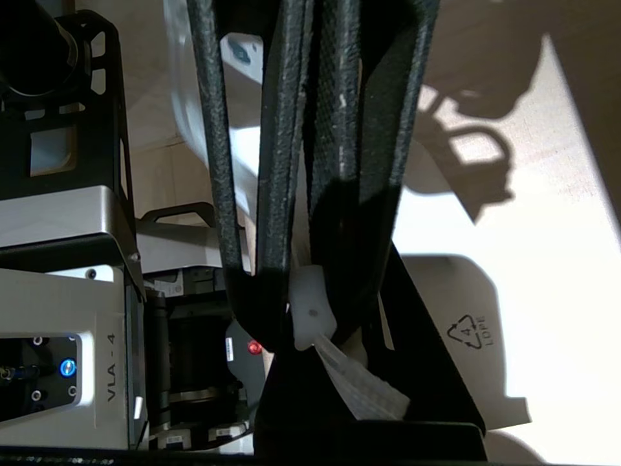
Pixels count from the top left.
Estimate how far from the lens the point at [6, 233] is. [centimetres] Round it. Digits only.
43
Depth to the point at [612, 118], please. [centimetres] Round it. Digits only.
24
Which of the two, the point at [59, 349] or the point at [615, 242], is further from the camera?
point at [59, 349]
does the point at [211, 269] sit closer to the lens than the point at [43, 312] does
no
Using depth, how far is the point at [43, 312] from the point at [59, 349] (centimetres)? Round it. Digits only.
13
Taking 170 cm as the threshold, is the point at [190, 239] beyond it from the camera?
no
